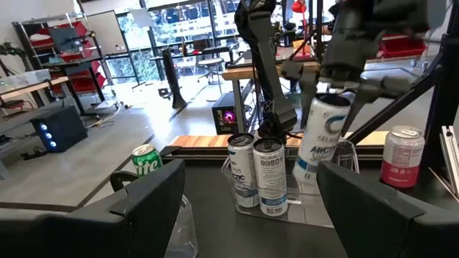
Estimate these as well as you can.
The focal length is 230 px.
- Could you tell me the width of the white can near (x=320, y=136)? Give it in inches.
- 2.1 inches
